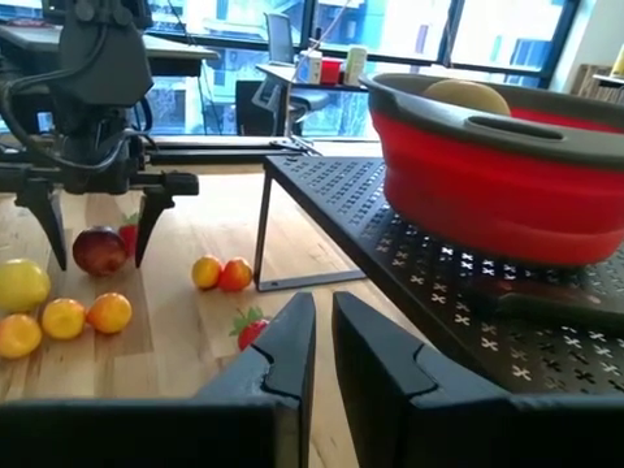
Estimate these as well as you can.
farther from camera: the surface at (x=434, y=112) or the surface at (x=375, y=416)?
the surface at (x=434, y=112)
How far is the surface at (x=598, y=390) to the surface at (x=330, y=73) (inches)?
100 inches
Of the two, the surface at (x=598, y=390) and the surface at (x=255, y=130), which one is farther back?
the surface at (x=255, y=130)
How far away from the viewer does the surface at (x=495, y=120) sit (inches)?
7 inches
how far the surface at (x=406, y=18) from the surface at (x=375, y=416)
I need it in inches.
156 inches
